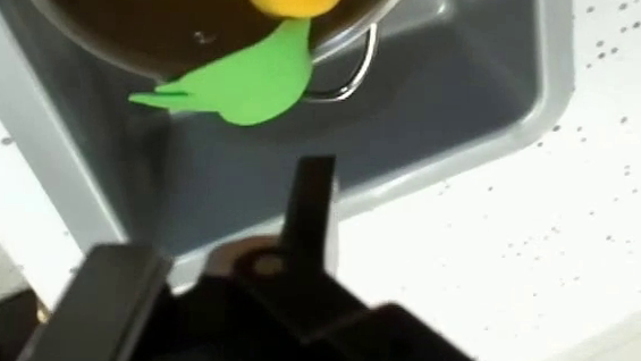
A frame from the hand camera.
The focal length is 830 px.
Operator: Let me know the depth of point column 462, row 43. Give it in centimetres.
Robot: approximately 36.0 centimetres
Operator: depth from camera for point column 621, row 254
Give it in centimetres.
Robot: approximately 42.5 centimetres
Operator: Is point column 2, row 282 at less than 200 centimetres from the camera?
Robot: yes
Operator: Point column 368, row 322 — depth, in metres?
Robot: approximately 0.096 metres
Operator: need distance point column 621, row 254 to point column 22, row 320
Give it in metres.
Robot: approximately 0.883 metres
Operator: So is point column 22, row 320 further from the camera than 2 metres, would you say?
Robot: no
